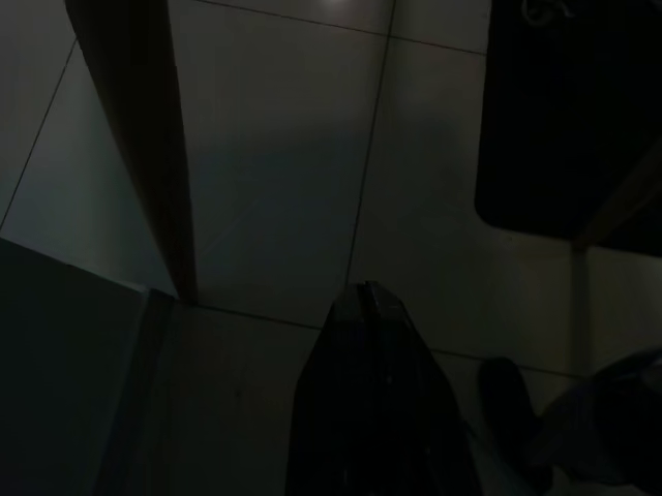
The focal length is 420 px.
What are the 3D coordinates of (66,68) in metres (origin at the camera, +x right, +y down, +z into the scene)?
(-0.484, -0.332, 0.746)

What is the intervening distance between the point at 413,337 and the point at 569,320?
705 millimetres

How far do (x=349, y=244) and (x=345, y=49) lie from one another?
39.1 cm

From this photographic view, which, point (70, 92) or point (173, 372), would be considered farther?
point (70, 92)

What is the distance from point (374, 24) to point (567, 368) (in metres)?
0.710

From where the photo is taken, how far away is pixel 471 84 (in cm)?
78.4

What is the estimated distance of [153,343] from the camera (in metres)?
0.578

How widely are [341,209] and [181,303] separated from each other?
0.295m

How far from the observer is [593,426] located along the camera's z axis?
37.8 centimetres

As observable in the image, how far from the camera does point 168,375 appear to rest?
59.6 cm

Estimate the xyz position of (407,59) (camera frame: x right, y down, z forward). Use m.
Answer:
(0.145, -0.366, 0.789)

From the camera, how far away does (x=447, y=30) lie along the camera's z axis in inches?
31.93

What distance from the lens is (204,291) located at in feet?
2.082

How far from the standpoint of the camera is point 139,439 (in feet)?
1.865

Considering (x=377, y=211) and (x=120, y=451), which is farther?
(x=377, y=211)

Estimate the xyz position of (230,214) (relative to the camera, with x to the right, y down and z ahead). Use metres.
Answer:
(-0.166, -0.058, 0.678)

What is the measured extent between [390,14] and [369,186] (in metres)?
0.374

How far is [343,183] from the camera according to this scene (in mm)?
712

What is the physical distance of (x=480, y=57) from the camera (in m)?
0.800

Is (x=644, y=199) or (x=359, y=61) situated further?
(x=359, y=61)

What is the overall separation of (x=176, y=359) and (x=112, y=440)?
0.426 ft
